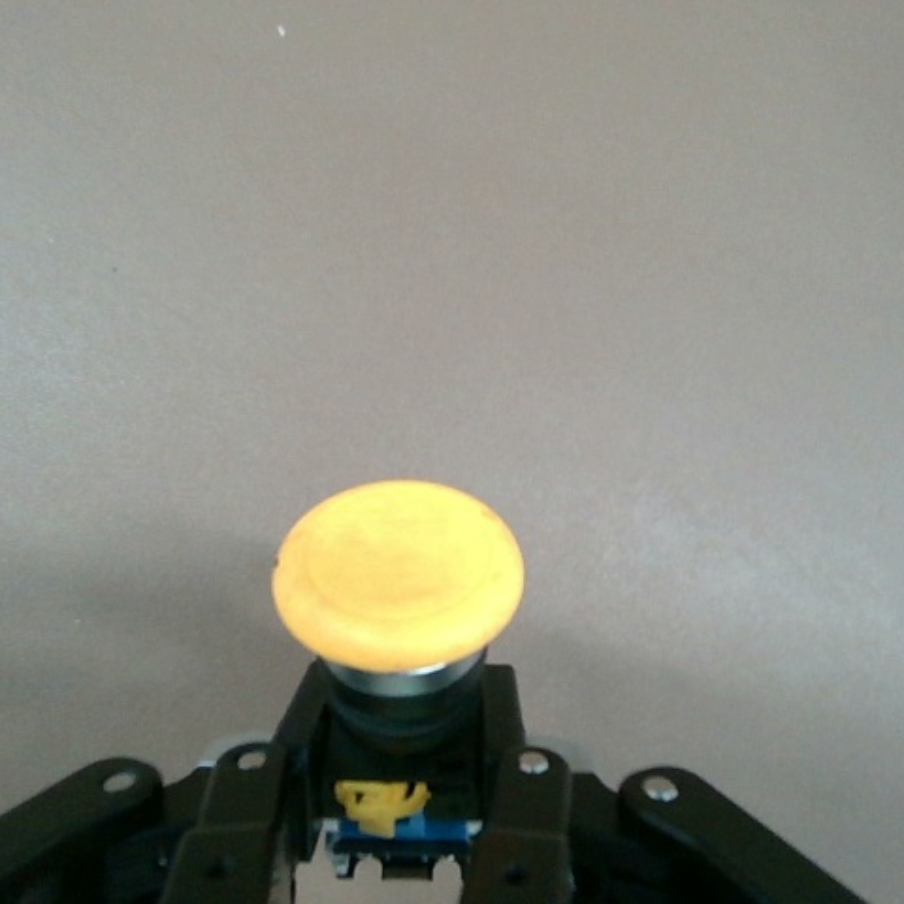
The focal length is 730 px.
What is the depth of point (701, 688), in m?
0.238
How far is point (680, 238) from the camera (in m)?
0.260
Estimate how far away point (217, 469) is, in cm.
23.0
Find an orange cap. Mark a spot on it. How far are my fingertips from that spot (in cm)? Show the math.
Where the fingertips would meet: pixel (410, 736), depth ≈ 16.4 cm
Orange cap: pixel (396, 575), depth ≈ 10.9 cm
Ahead = object depth - fingertip depth = 10.9 - 16.4 = -5.5 cm
Right of the fingertips ≈ 0.1 cm
Down from the fingertips ≈ -4.5 cm
Straight-line distance = √(ahead² + right² + down²) = √((-5.5)² + 0.1² + (-4.5)²) = 7.1 cm
